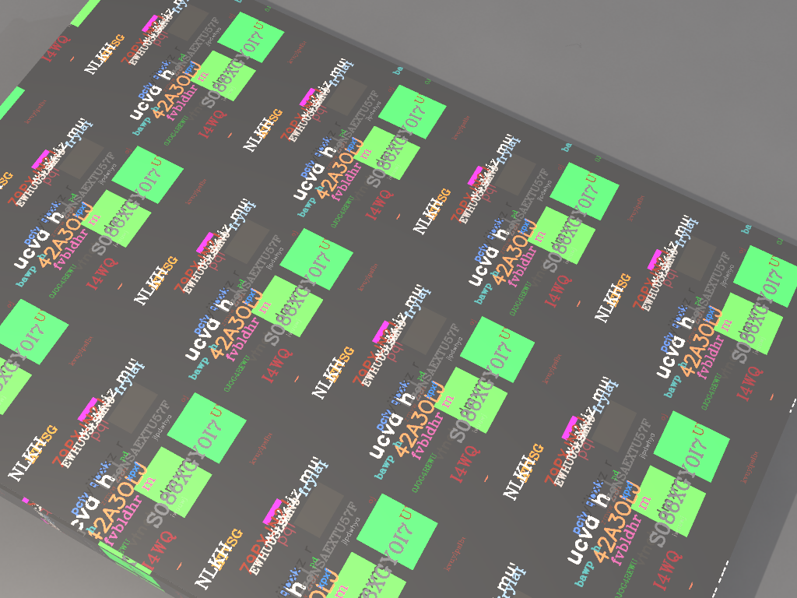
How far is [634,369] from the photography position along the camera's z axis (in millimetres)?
313

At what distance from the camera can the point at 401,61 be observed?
1.267 ft

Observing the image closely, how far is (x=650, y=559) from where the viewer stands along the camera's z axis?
29.1cm

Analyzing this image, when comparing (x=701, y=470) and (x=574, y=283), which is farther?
(x=574, y=283)

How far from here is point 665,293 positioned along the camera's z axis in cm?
32.3

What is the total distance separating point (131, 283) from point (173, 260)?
0.044 ft

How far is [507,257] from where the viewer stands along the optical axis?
1.075 ft

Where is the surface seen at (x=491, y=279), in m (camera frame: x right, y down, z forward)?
(0.027, -0.005, 0.324)

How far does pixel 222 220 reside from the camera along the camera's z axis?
0.331 meters

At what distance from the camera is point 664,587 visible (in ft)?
0.945

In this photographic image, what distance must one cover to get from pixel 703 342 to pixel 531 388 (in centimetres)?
5.1

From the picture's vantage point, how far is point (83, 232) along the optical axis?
329 millimetres

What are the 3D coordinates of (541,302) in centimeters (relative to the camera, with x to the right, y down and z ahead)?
(4.0, 0.1, 32.2)

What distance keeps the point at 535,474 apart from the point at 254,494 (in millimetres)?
74

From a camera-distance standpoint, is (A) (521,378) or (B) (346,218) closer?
(A) (521,378)

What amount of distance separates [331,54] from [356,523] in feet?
0.491

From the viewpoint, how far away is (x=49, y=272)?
0.323m

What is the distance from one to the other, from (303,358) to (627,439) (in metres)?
0.091

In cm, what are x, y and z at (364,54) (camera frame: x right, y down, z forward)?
(-1.1, -7.7, 35.8)

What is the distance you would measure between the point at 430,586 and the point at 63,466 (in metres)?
0.101
